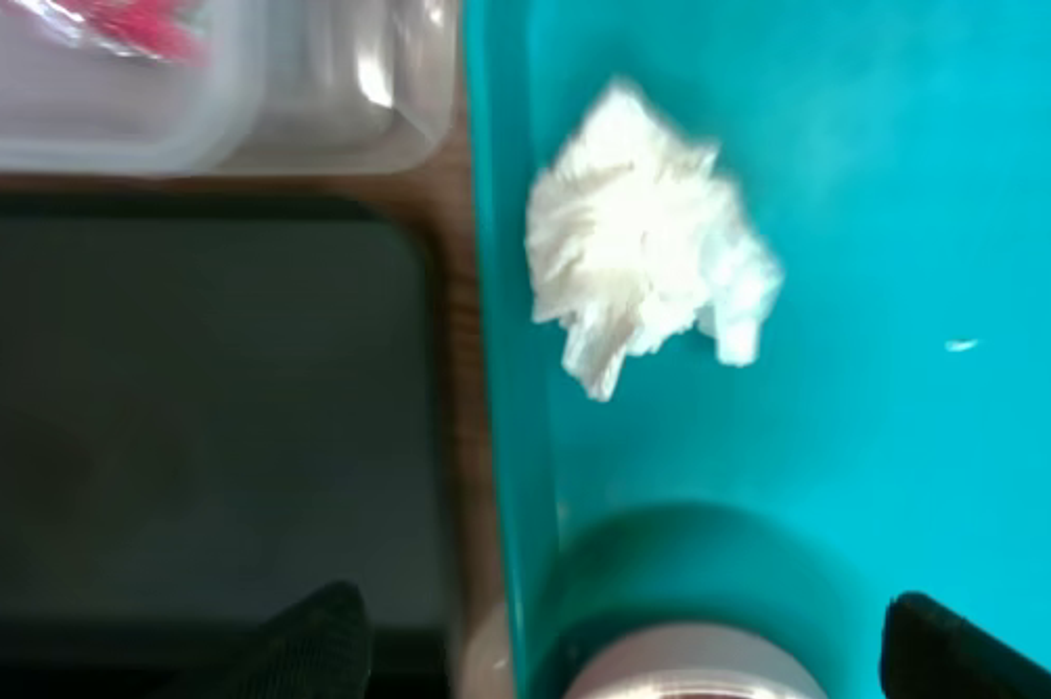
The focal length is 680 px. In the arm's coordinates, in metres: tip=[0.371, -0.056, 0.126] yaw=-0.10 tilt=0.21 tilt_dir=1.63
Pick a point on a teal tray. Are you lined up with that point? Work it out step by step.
Teal tray: at (1010, 160)
Going straight down, the gripper lands at: (638, 383)
Error right in the image ≈ 0.107 m
Error up in the image ≈ 0.071 m
Image right, in the arm's axes = (cos(yaw), sin(yaw)) = (cos(-0.10), sin(-0.10)) = (0.995, -0.100)
Image up, in the arm's axes = (-sin(yaw), cos(yaw)) = (0.100, 0.995)
Move = error right × image right + error up × image up = 0.107 × (0.995, -0.100) + 0.071 × (0.100, 0.995) = (0.114, 0.060) m
Target = tip + move = (0.371, -0.056) + (0.114, 0.060) = (0.485, 0.004) m
Length of the move = √(0.114² + 0.060²) = 0.129 m
Lined up (within 0.02 m)? 0.129 ≥ 0.02, so no
